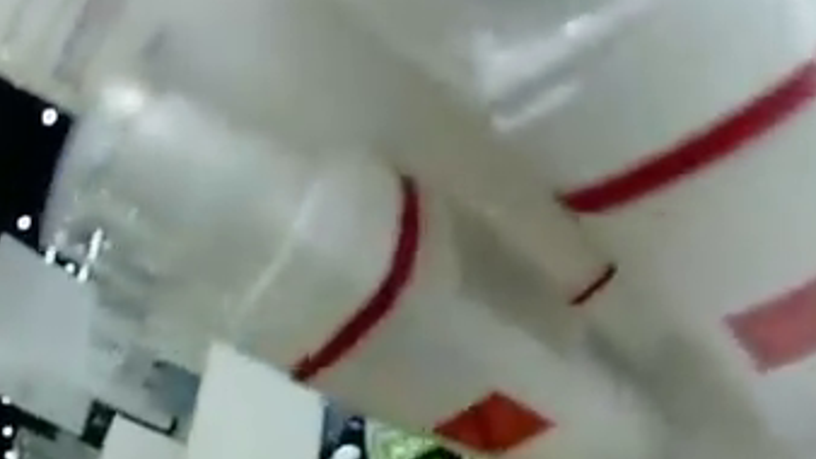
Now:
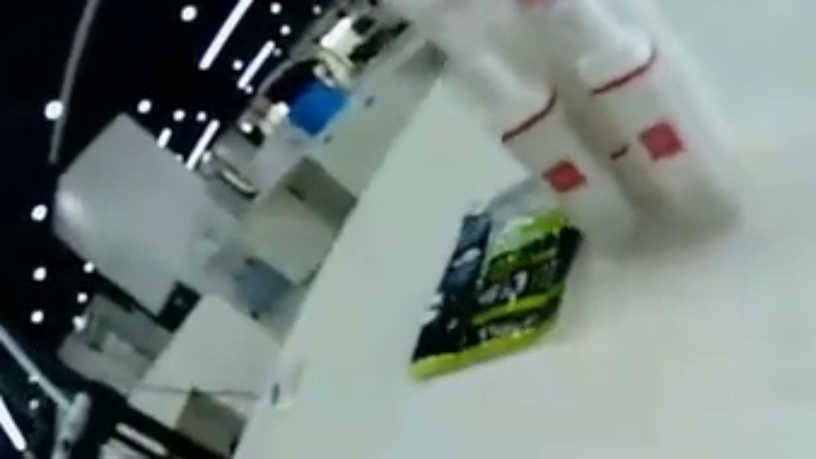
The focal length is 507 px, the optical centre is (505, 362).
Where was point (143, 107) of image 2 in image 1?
[23, 224]
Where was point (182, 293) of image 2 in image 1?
[98, 411]
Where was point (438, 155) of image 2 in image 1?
hidden
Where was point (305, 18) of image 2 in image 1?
hidden
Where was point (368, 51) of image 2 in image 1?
hidden
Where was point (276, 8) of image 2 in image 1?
hidden
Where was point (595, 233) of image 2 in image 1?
out of view
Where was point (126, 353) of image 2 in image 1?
out of view
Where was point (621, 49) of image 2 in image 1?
out of view
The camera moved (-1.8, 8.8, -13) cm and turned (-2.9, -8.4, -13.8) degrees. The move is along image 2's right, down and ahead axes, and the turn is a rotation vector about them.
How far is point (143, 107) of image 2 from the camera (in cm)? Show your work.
Same point in image 1: (23, 224)
Lens distortion: too large to triangulate
Depth by eye ≈ 365.1 cm
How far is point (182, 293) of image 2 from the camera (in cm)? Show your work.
Same point in image 1: (98, 411)
Lens distortion: too large to triangulate
Depth by eye ≈ 385.8 cm
